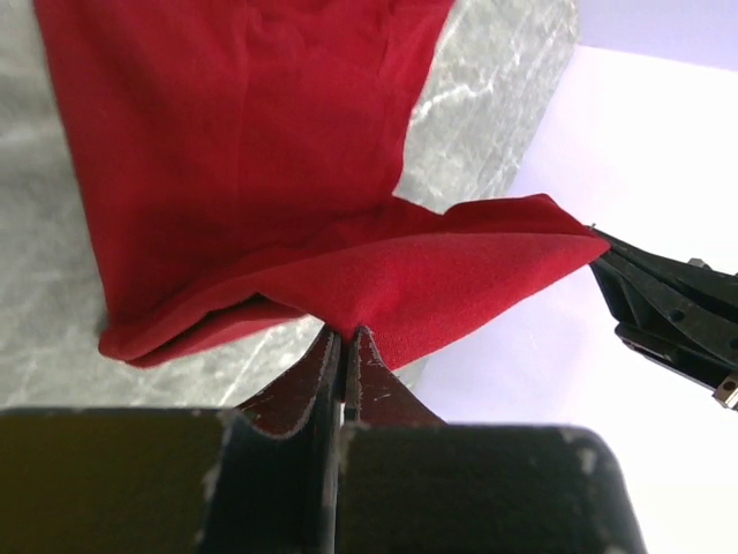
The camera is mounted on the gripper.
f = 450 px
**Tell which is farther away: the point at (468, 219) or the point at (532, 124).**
the point at (532, 124)

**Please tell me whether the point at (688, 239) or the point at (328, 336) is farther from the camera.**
the point at (688, 239)

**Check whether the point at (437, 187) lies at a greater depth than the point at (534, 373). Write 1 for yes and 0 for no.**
0

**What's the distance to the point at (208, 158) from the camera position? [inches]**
9.1 in

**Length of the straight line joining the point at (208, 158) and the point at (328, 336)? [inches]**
5.8 in

